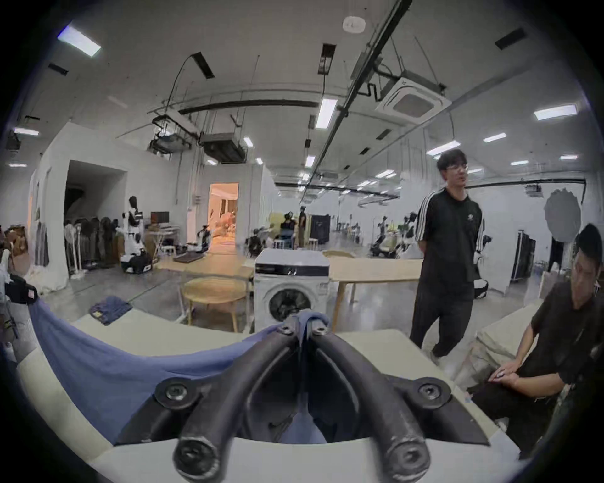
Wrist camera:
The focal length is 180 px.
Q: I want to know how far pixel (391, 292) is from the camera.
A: 3.02 metres from the camera.
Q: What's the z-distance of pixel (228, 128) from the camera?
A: Around 6.27 metres.
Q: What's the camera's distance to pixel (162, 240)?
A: It's roughly 3.78 metres from the lens.
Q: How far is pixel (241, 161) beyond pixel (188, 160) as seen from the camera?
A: 0.91 metres, approximately.
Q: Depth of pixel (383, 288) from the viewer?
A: Pixel (383, 288) sits about 3.31 metres away.
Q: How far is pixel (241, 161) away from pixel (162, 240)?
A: My estimate is 3.75 metres.
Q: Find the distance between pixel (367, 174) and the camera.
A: That's 7.90 metres.
